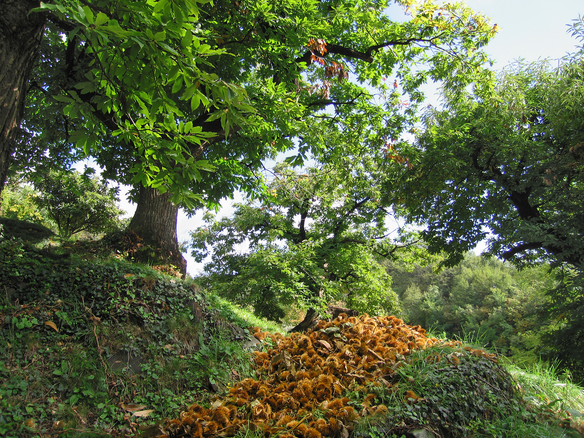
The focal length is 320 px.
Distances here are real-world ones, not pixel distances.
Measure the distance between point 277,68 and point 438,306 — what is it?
117ft

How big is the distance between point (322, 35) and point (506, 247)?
9.34 m

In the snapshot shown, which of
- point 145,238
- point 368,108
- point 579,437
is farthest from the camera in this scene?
point 368,108

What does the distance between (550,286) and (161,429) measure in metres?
19.6

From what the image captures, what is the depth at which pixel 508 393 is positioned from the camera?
361 cm

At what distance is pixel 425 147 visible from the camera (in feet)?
31.9

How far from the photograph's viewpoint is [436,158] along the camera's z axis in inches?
359

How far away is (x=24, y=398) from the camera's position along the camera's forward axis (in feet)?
9.34

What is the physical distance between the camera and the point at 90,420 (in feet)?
10.1

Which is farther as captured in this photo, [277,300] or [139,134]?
[277,300]

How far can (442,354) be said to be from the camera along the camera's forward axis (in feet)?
13.1

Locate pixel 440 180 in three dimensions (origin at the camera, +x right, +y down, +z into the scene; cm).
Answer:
(423, -111, 929)

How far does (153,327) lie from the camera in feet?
13.8

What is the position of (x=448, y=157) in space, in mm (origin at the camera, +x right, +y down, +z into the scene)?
(4448, -1738, 9218)

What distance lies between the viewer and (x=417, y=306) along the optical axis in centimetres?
3916

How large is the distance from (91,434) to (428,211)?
11.3 metres

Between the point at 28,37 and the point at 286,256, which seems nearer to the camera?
the point at 28,37

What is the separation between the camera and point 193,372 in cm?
405

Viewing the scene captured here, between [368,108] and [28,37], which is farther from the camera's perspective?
[368,108]

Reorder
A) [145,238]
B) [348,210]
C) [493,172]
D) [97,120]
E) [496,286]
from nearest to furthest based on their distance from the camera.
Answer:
[97,120] < [145,238] < [493,172] < [348,210] < [496,286]

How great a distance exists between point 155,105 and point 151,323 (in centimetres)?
288

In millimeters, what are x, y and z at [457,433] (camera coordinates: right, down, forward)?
(1515, 1958, 3001)

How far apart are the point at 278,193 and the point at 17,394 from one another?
7.33 meters
